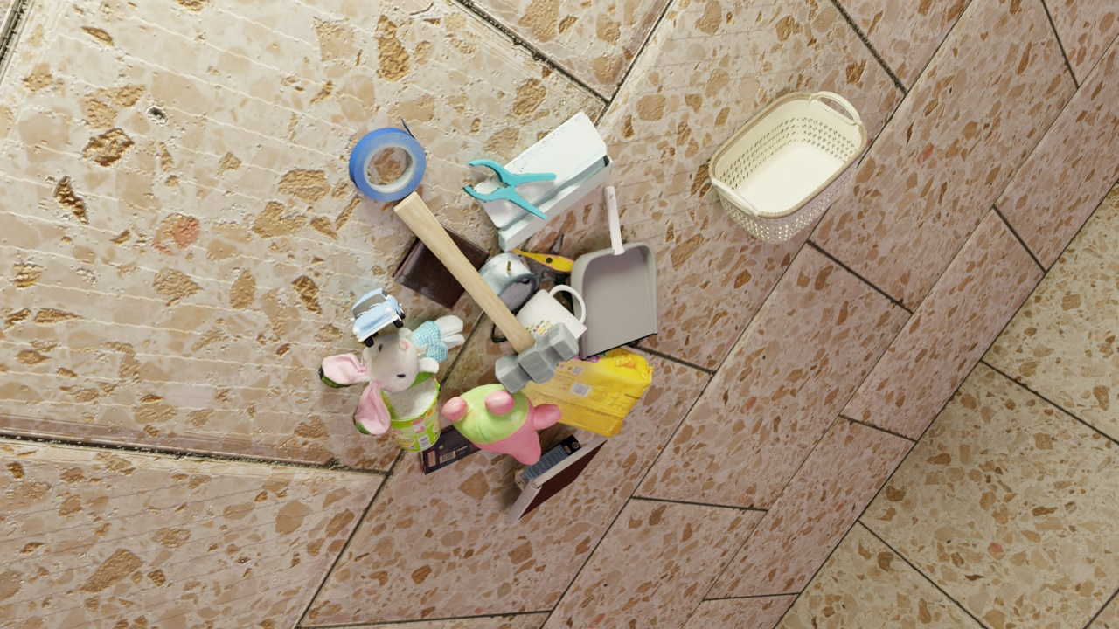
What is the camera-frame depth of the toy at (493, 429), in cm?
125.0
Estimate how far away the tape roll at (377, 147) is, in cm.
97.8
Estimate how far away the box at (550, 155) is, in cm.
112.8
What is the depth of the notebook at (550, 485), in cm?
145.2
